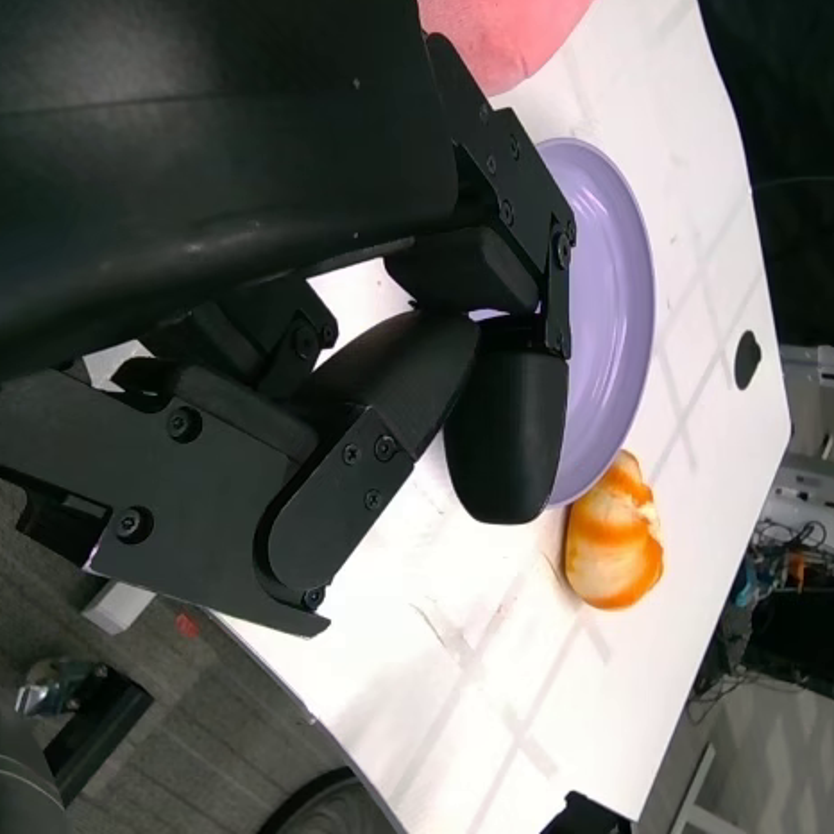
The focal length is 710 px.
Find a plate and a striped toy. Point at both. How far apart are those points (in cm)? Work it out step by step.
Plate: pixel (612, 317), depth ≈ 47.6 cm
Striped toy: pixel (612, 539), depth ≈ 46.3 cm
Difference across the image ≈ 14.6 cm
Depth difference = 47.6 - 46.3 = 1.3 cm
Total distance = √(difference across the image² + depth difference²) = √(14.6² + 1.3²) = 14.7 cm
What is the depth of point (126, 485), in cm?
7.9
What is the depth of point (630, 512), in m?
0.47
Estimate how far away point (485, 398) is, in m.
0.15
